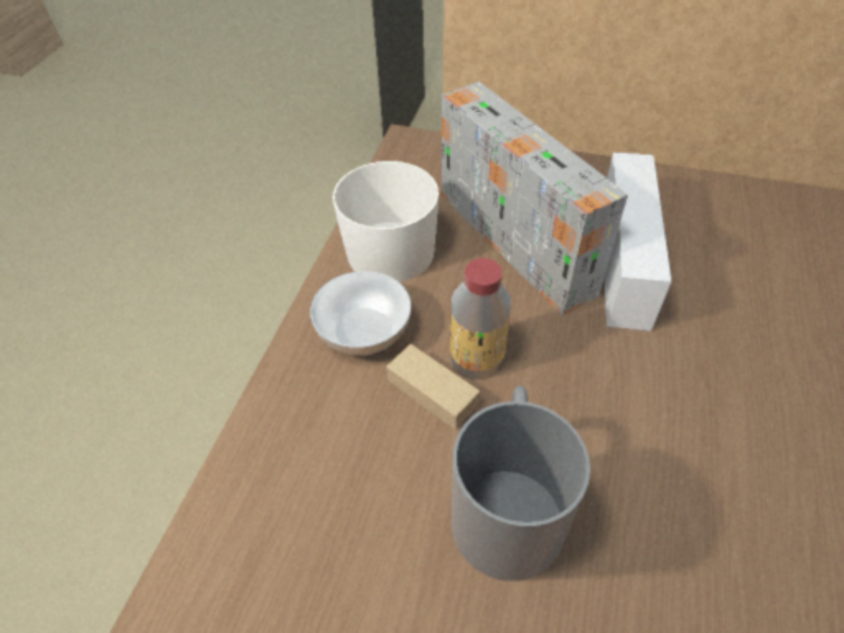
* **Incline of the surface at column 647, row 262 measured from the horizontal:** 0°
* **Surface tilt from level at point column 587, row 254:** 90°
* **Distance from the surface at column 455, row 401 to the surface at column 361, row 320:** 0.141 m
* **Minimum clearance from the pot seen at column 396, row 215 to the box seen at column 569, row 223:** 0.046 m
